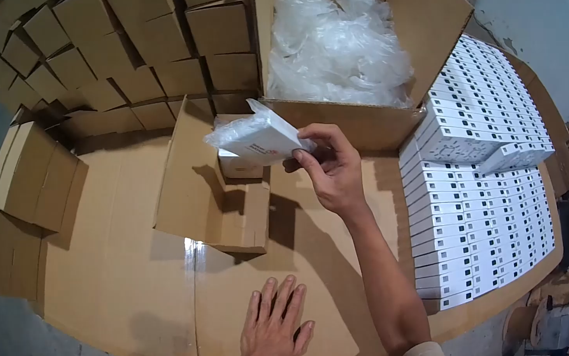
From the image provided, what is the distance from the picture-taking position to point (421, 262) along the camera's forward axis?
374 millimetres

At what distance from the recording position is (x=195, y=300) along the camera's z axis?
0.364 meters

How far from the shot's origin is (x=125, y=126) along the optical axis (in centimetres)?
46.8

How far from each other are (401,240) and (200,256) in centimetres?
38.5

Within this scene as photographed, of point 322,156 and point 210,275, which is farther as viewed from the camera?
point 210,275

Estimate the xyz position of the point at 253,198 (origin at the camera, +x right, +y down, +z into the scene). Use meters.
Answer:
(-0.058, 0.039, 0.444)

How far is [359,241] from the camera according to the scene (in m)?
0.311

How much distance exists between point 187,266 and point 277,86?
13.96 inches

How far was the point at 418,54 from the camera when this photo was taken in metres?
0.379

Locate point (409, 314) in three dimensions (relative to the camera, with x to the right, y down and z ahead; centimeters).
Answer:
(18.3, 19.8, 27.0)

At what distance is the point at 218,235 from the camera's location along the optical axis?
15.82 inches

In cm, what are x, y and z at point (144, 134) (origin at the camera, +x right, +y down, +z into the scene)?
(-32.9, -10.1, 48.8)

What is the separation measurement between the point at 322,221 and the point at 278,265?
11.3 cm

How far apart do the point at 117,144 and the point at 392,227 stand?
639 millimetres

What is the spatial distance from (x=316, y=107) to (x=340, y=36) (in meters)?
0.159

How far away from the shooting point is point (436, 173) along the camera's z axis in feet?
1.288

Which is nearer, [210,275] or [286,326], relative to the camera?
[286,326]

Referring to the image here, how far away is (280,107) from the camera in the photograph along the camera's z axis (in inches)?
14.40

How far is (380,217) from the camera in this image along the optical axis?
445 mm

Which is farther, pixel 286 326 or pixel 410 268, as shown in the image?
pixel 410 268

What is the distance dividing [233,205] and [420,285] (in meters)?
0.387
